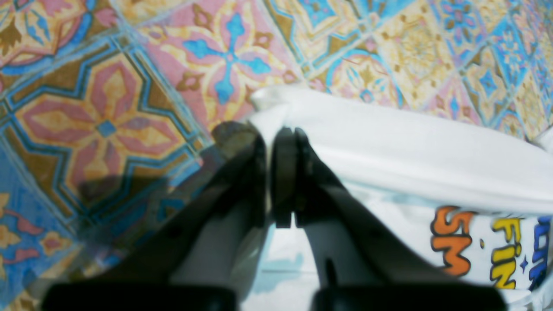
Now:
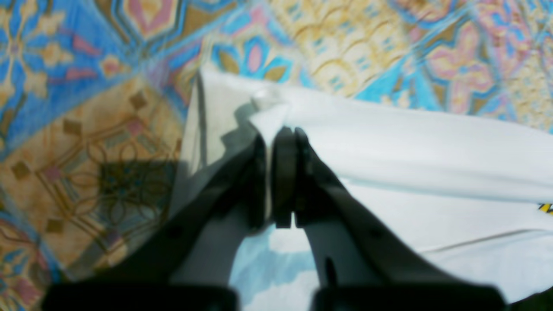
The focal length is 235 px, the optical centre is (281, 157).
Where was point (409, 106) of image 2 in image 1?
hidden
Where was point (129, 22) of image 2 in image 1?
[70, 194]
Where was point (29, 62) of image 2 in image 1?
out of view
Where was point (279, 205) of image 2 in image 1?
on the gripper
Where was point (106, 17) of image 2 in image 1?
[45, 193]
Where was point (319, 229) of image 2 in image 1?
on the gripper
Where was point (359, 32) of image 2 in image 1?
hidden
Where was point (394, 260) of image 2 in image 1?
on the gripper
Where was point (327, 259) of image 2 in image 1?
on the gripper
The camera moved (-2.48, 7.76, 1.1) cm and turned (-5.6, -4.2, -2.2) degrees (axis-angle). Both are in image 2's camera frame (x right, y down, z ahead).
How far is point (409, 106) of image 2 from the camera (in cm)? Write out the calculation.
Match in image 1: hidden, so can't triangulate
Estimated depth ≈ 18.6 cm
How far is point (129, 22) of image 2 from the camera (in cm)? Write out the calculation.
Match in image 1: (70, 194)
Lens distortion: small
Corrected for the turn = (70, 194) rotated by (5.6, 4.2, 2.2) degrees = (100, 162)
Parallax in y = 162 - 22 = 140 px
Pixels from centre = 162 - 157 = 5 px
Depth = (focal length · move down - pixels from centre · move ahead) / parallax = (235 · 7.76 - 5 · 1.1) / 140 = (1823.6 - 5.5) / 140 = 1818.1 / 140 = 13.0 cm
